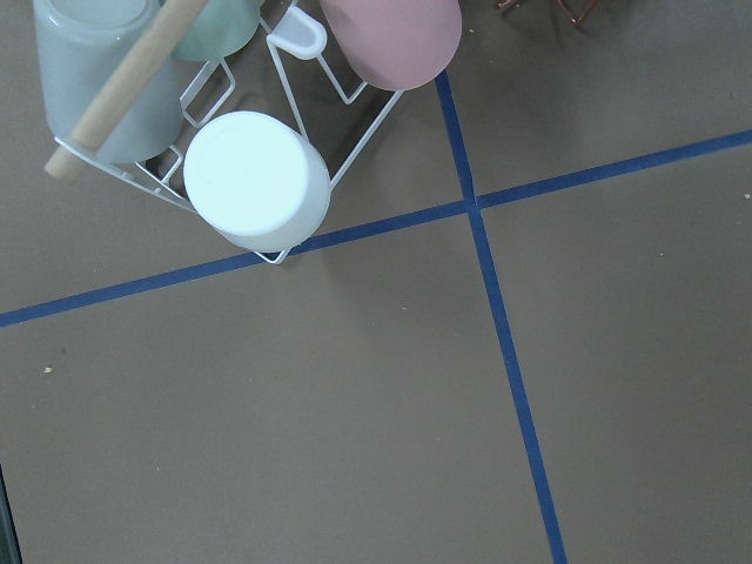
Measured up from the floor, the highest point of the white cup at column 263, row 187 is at 16.7 centimetres.
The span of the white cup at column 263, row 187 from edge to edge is 7.5 centimetres.
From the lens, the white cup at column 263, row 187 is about 25.2 centimetres away.
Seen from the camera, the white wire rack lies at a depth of 25.7 centimetres.
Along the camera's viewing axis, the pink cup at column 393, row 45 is 30.5 centimetres out.
